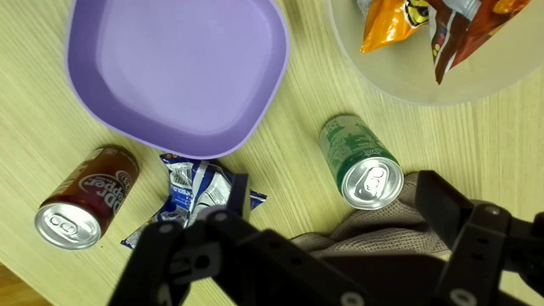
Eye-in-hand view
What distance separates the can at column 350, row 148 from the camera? approximately 276 millimetres
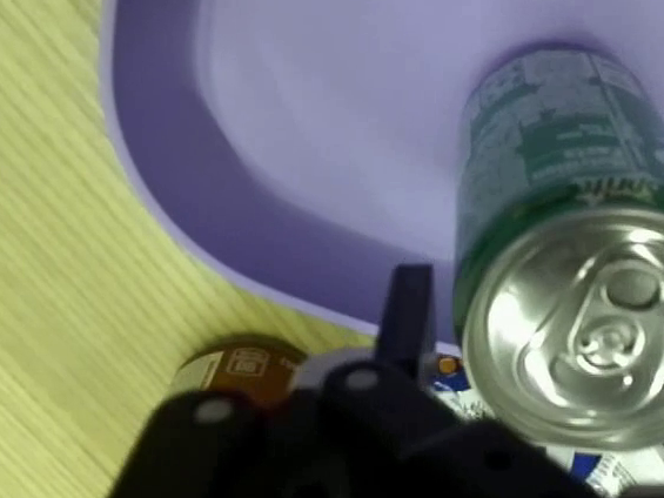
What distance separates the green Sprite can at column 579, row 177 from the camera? approximately 152 millimetres
